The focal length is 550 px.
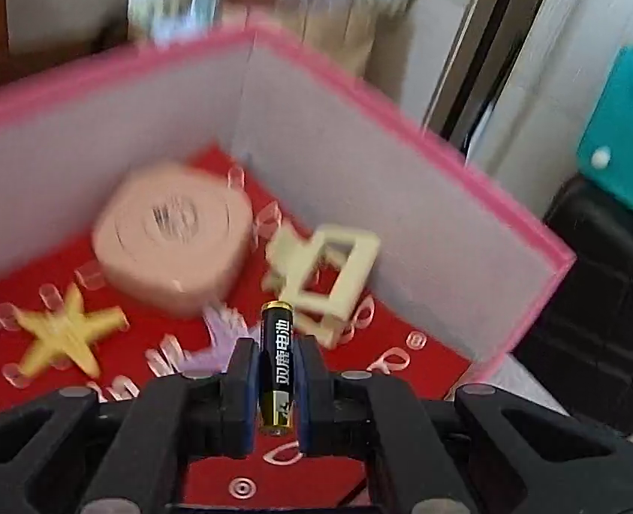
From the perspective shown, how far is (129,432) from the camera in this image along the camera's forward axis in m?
0.08

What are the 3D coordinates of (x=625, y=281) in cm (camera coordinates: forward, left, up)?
(68.6, -42.6, -3.8)

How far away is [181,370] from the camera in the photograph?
0.25 meters

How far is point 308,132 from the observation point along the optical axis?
29.5 cm

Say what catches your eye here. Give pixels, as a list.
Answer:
- small black-and-gold battery (274,365)

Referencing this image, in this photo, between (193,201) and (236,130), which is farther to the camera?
(236,130)

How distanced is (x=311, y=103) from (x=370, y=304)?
0.359 feet

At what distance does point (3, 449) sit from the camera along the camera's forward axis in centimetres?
7.3

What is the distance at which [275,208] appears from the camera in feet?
1.05

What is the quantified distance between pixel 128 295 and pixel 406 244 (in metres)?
0.14

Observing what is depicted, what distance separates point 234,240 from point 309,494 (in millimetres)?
127

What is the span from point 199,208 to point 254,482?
14.0 cm

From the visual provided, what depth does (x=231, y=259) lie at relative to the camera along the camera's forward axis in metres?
0.27

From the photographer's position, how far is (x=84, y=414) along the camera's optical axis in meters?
0.08

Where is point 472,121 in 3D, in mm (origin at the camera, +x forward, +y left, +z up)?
(1046, -309, 262)

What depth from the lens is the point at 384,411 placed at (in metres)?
0.09

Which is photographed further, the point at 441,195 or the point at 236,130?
the point at 236,130

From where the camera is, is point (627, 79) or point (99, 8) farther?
point (99, 8)
